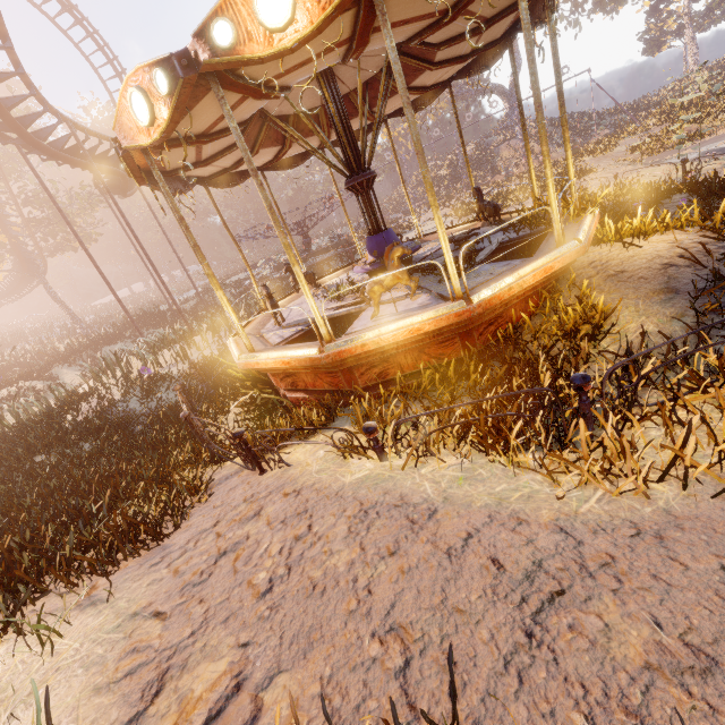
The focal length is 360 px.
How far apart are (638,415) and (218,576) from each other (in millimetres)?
3962

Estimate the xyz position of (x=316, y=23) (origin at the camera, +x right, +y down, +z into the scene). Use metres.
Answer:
(-0.44, -3.26, 3.48)

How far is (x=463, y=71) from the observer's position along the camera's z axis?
8.57 m

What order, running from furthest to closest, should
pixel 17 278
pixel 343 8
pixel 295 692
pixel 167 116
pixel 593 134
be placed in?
pixel 593 134 > pixel 17 278 > pixel 167 116 > pixel 343 8 > pixel 295 692

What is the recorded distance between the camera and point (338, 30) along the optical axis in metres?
4.14

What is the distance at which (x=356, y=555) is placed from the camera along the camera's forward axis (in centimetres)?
252

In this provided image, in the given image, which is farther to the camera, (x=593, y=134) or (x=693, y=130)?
(x=593, y=134)

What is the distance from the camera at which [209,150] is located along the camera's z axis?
642 centimetres

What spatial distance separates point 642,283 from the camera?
16.0 ft

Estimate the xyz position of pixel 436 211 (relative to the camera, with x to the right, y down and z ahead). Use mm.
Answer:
(896, -1825, 4375)

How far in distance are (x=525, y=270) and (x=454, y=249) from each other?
383cm

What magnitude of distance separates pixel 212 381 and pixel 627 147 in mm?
27227

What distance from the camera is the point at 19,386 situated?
1783 cm

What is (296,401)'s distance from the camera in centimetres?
675

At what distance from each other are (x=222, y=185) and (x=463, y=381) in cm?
816

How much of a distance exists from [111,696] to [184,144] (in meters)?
5.31

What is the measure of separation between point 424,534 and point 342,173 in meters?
7.02

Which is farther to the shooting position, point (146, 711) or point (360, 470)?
point (360, 470)

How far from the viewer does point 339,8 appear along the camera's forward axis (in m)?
3.49

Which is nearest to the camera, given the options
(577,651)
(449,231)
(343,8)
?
(577,651)

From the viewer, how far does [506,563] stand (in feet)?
6.89

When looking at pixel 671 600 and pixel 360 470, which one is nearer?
pixel 671 600

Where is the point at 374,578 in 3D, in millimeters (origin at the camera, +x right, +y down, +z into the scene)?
(75, 1365, 2293)
